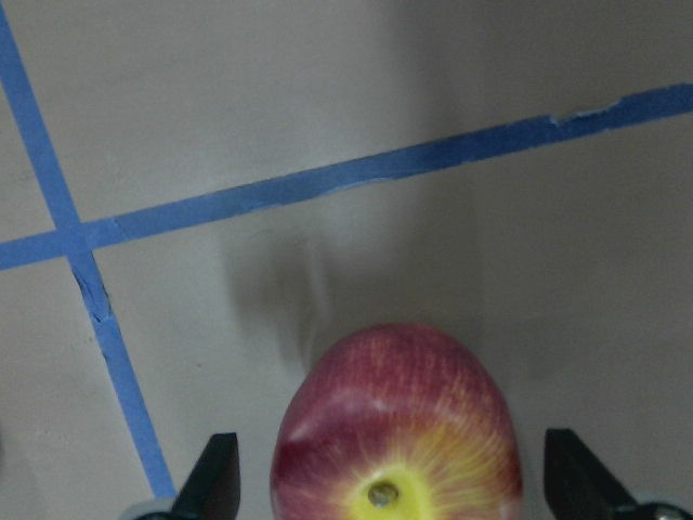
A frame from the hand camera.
Operator: How far does the camera sit from pixel (221, 223)?
1) 306 millimeters
2) 181 millimeters
3) 517 millimeters
4) 107 millimeters
Robot: 2
Operator: How far does the camera sit from pixel (371, 203)?
1) 283 millimeters
2) 111 millimeters
3) 177 millimeters
4) 451 millimeters
Robot: 3
Operator: How far does the camera sit from pixel (584, 368)?
1) 1919 millimeters
2) 887 millimeters
3) 189 millimeters
4) 410 millimeters
Robot: 3
Operator: How far does the camera sit from pixel (422, 499)?
1) 131 millimeters
2) 330 millimeters
3) 83 millimeters
4) 208 millimeters
Robot: 1
Operator: How far does the camera sit from pixel (649, 391)?
1) 444 millimeters
2) 679 millimeters
3) 291 millimeters
4) 190 millimeters
Robot: 4
Operator: How far does the camera sit from pixel (280, 133)?
1) 173 millimeters
2) 98 millimeters
Robot: 1
Operator: Pixel (314, 480) — depth?
1) 269 millimeters
2) 134 millimeters
Robot: 2
Operator: What's the length of the vector from pixel (422, 499) to pixel (371, 203)?
1) 95 millimeters
2) 249 millimeters
3) 59 millimeters
4) 154 millimeters
Robot: 1
